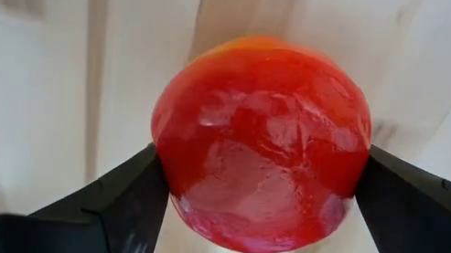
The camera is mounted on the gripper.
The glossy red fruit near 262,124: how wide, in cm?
The width across the glossy red fruit near 262,124 works out to 6.4 cm.
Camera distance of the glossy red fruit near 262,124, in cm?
The glossy red fruit near 262,124 sits 7.8 cm from the camera.
